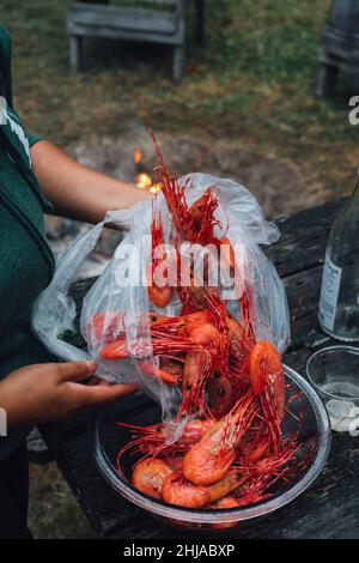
What would a ruler say the weathered wood plank at column 121, row 19 is, lengthwise?
[A] 1.1 ft [B] 1.6 ft [C] 2.5 ft [D] 3.8 ft
Answer: [B]
Estimate the distance between the camera and the weathered wood plank at column 121, row 19.
[A] 4.9 ft [B] 10.7 ft [C] 15.7 ft [D] 7.3 ft
Answer: [C]
